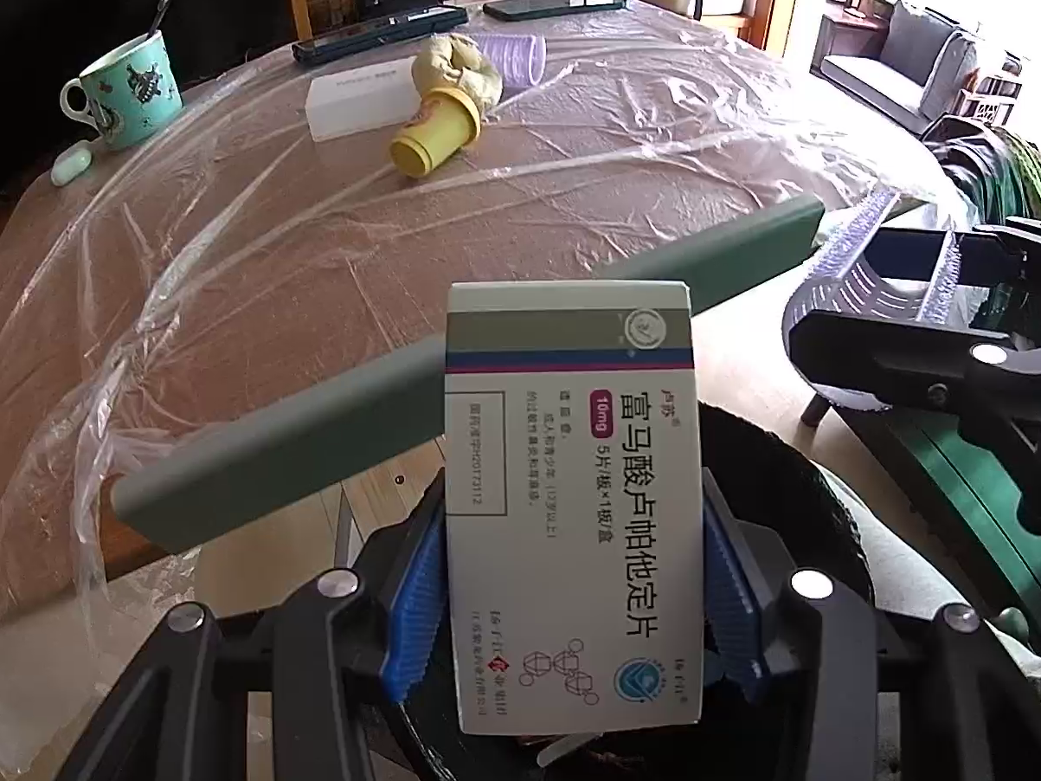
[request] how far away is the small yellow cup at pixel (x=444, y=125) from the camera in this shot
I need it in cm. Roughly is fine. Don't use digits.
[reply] Twenty-four centimetres
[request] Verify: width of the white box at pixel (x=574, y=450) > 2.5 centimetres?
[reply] Yes
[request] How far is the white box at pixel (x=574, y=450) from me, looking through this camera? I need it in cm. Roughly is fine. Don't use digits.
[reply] Ten centimetres
